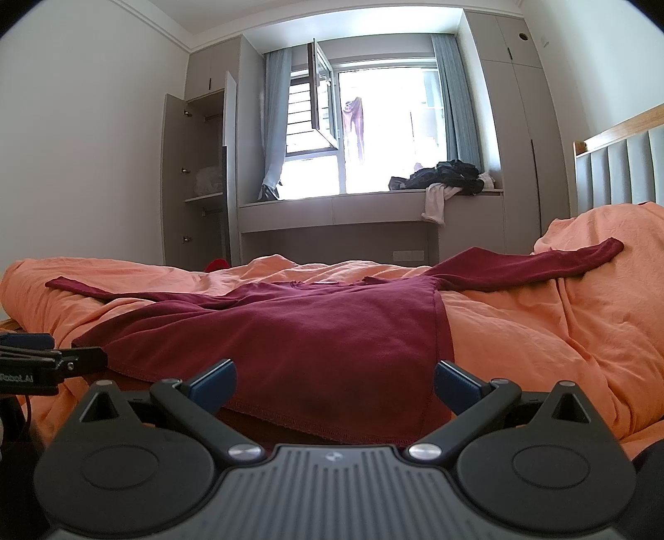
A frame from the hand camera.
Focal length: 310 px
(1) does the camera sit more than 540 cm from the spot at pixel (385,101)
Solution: Nope
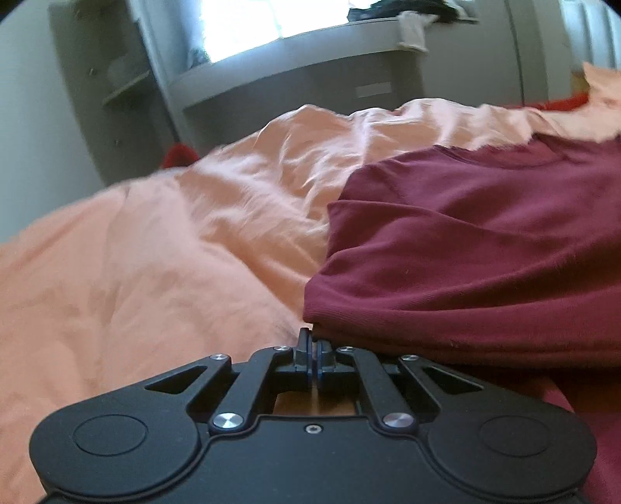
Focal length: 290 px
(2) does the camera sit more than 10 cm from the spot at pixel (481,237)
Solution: Yep
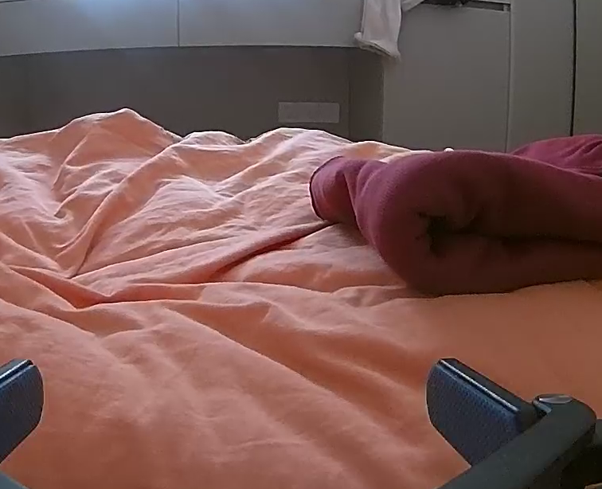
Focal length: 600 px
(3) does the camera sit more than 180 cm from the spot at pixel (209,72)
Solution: Yep
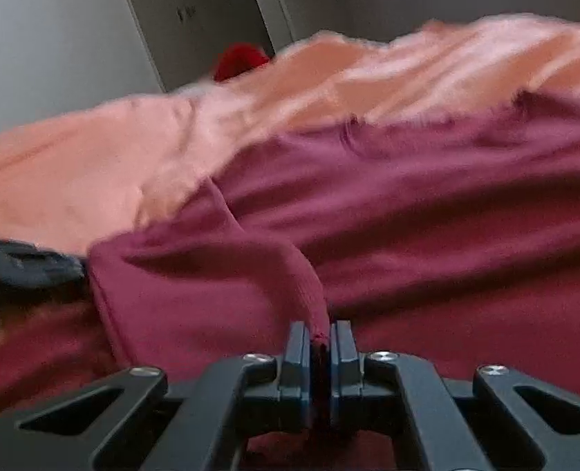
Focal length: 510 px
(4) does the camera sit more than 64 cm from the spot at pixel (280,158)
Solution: Nope
